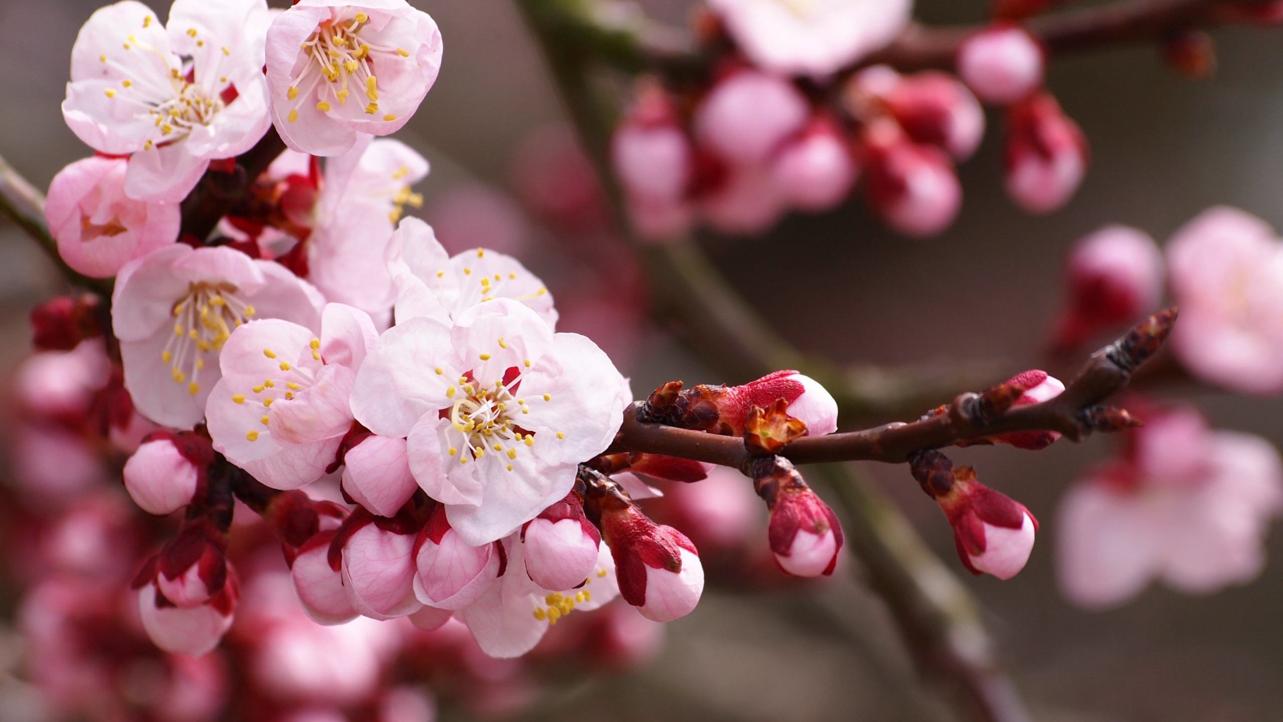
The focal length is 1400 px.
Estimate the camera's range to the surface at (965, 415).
125 mm
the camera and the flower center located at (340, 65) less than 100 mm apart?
Nope
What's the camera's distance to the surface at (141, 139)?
142 mm
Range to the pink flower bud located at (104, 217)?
142 mm
